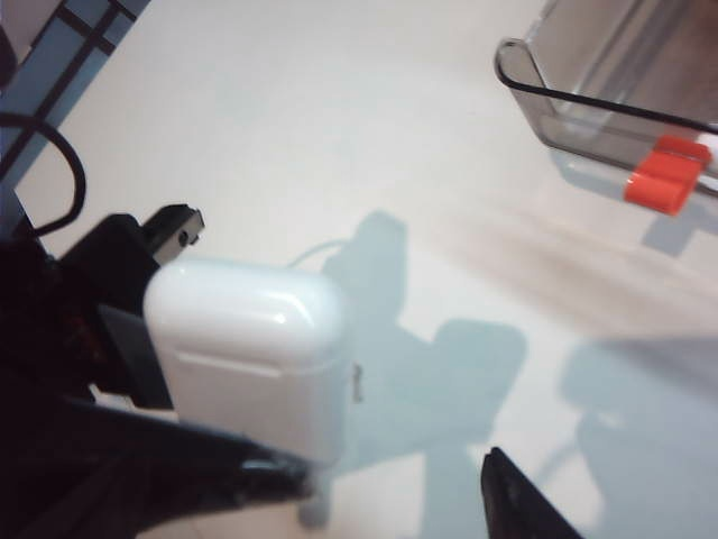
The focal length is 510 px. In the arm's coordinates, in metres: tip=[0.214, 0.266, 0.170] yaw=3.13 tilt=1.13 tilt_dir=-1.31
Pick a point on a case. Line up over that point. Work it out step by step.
Case: pixel (252, 331)
Spot straight below the gripper: (521, 518)
Offset right in the image ≈ -0.005 m
Offset up in the image ≈ 0.021 m
Image right, in the arm's axes = (cos(yaw), sin(yaw)) = (cos(3.13), sin(3.13)) = (-1.000, 0.012)
Image up, in the arm's axes = (-sin(yaw), cos(yaw)) = (-0.012, -1.000)
Move = offset right × image right + offset up × image up = -0.005 × (-1.000, 0.012) + 0.021 × (-0.012, -1.000) = (0.005, -0.021) m
Goal = tip + move = (0.214, 0.266) + (0.005, -0.021) = (0.219, 0.245) m
Distance to move = √(0.005² + (-0.021)²) = 0.022 m
Lined up before the move (within 0.02 m)? 0.022 ≥ 0.02, so no
